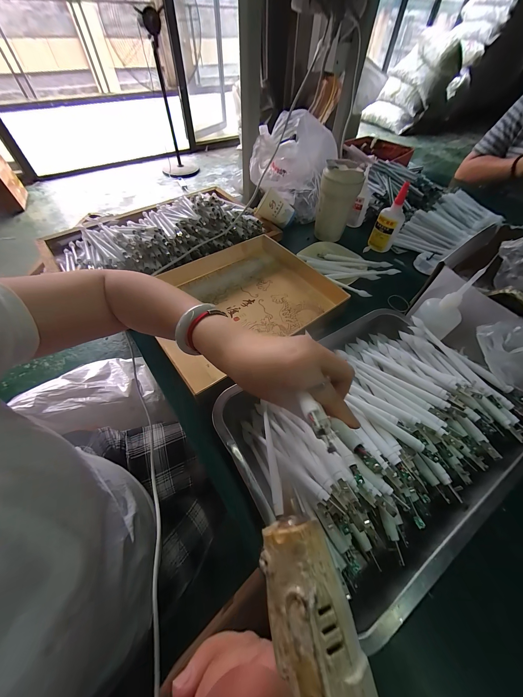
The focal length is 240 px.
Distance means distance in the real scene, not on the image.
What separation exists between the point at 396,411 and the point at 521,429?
0.157 metres

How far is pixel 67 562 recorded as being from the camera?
0.203 metres

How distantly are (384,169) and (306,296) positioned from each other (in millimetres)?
518

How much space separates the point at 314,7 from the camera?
44.0 centimetres

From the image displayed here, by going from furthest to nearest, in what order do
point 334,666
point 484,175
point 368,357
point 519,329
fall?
point 484,175, point 368,357, point 519,329, point 334,666

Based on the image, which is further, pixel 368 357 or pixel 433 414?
pixel 368 357

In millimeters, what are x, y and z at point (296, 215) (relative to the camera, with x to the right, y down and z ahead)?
(93, -355, 627)

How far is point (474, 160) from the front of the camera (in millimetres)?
833

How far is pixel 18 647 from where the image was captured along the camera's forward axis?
0.511 ft

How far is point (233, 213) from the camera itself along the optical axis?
1.861 ft

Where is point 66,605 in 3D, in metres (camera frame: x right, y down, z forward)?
(-0.156, 0.205, 0.188)

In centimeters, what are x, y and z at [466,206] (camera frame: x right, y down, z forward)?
(56.5, -39.2, 64.9)

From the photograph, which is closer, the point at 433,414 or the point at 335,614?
the point at 335,614

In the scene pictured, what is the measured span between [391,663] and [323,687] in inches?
26.31

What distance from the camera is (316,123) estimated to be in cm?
51.5

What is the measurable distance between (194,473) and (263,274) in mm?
425

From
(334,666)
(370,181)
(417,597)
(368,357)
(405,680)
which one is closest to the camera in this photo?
(334,666)

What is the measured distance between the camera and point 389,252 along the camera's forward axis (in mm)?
586

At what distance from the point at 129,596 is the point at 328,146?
3.060ft

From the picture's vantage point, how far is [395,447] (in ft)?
0.867

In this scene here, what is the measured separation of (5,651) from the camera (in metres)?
0.150

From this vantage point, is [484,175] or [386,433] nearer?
[386,433]

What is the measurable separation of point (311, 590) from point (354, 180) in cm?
62.3
